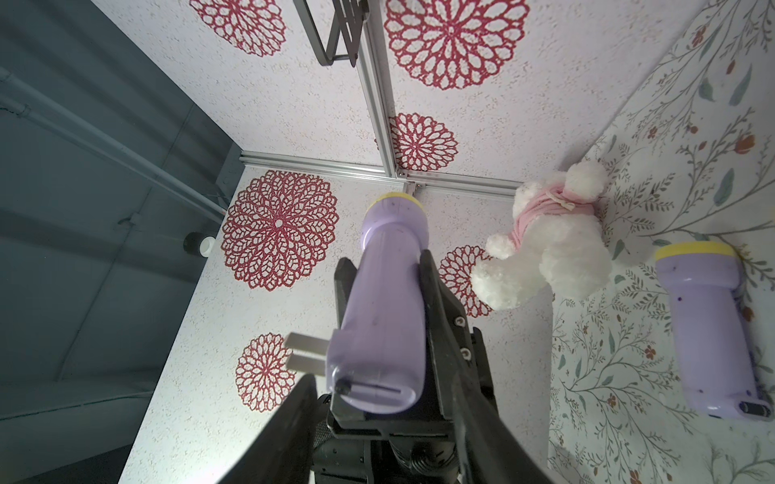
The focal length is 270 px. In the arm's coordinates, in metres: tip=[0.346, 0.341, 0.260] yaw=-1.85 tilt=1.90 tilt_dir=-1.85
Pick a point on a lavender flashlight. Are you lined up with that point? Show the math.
Lavender flashlight: at (375, 355)
Going straight down, the gripper lands at: (385, 391)
Error right in the image ≈ 0.003 m
Error up in the image ≈ -0.011 m, after correcting for the viewing angle (in raw pixels, the point is above the landing spot)
Image right, in the arm's axes = (cos(yaw), sin(yaw)) = (cos(-1.85), sin(-1.85)) = (-0.276, -0.961)
Image up, in the arm's axes = (-sin(yaw), cos(yaw)) = (0.961, -0.276)
Move = error right * image right + error up * image up = 0.003 * (-0.276, -0.961) + (-0.011) * (0.961, -0.276) = (-0.011, 0.000) m
Goal = tip + move = (0.346, 0.341) + (-0.011, 0.000) = (0.335, 0.341) m
Distance to move = sqrt((-0.011)^2 + 0.000^2) = 0.011 m
Lined up (within 0.02 m)? 0.011 < 0.02, so yes
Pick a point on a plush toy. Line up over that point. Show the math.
Plush toy: at (553, 249)
Going straight down, the gripper lands at: (385, 391)
Error right in the image ≈ 0.297 m
Error up in the image ≈ 0.079 m
Image right, in the arm's axes = (cos(yaw), sin(yaw)) = (cos(-1.85), sin(-1.85)) = (-0.276, -0.961)
Image up, in the arm's axes = (-sin(yaw), cos(yaw)) = (0.961, -0.276)
Move = error right * image right + error up * image up = 0.297 * (-0.276, -0.961) + 0.079 * (0.961, -0.276) = (-0.006, -0.307) m
Goal = tip + move = (0.346, 0.341) + (-0.006, -0.307) = (0.340, 0.034) m
Distance to move = sqrt((-0.006)^2 + (-0.307)^2) = 0.307 m
Lined up to begin with (within 0.02 m)? 0.307 >= 0.02, so no
